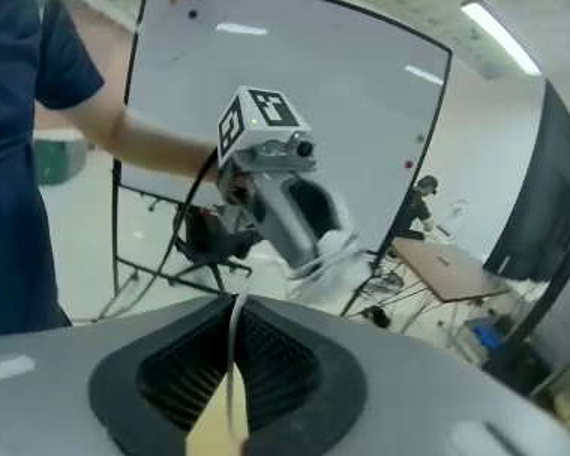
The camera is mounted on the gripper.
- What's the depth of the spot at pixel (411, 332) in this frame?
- Close to 189.8 centimetres.
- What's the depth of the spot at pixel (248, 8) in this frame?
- Close to 53.3 centimetres.
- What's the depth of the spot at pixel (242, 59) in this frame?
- Close to 61.7 centimetres.
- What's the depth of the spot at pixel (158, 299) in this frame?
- Close to 133.1 centimetres.
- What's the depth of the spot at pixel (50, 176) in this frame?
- Close to 160.4 centimetres.
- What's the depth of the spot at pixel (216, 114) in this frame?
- Close to 69.7 centimetres.
